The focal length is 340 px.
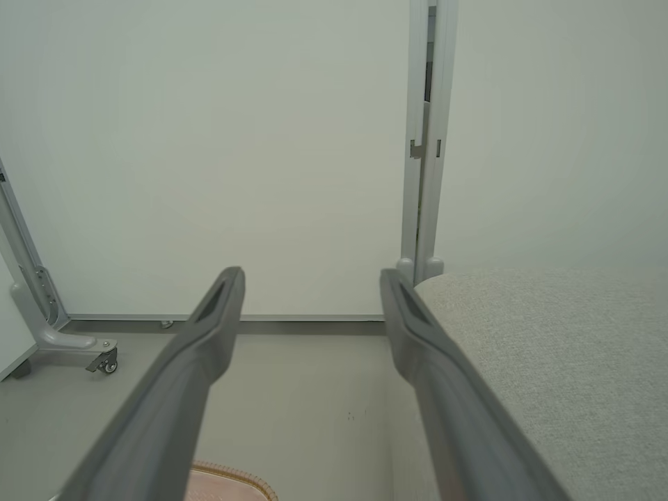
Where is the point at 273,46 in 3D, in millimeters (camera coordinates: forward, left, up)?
(637, 116, 391)

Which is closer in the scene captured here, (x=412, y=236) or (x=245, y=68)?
(x=245, y=68)

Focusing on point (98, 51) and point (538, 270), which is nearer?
point (538, 270)

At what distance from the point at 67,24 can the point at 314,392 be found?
0.925 m

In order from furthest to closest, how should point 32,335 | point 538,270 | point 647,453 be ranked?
point 32,335 > point 538,270 > point 647,453

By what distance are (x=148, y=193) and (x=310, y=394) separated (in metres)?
0.590

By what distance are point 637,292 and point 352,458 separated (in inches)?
19.41

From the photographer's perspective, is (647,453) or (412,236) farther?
(412,236)

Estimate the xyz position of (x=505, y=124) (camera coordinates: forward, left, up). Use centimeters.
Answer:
(68.8, -33.0, 24.4)

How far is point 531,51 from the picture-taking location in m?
0.636

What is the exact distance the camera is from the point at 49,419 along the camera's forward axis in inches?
26.58

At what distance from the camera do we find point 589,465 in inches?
9.63

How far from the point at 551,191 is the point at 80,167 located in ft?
3.406

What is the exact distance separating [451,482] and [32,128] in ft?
3.280

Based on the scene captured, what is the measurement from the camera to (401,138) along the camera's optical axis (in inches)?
27.81

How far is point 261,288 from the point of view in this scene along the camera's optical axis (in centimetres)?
85.2

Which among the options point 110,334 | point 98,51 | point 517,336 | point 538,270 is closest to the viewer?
point 517,336

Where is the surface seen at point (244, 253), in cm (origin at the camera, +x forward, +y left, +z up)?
(81.4, 21.8, -0.9)

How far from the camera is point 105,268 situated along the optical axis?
0.838 meters

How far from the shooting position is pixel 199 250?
2.667 ft

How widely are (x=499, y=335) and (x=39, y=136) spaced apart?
97.5cm

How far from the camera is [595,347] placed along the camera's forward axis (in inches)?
13.39

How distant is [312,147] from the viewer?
2.340 feet
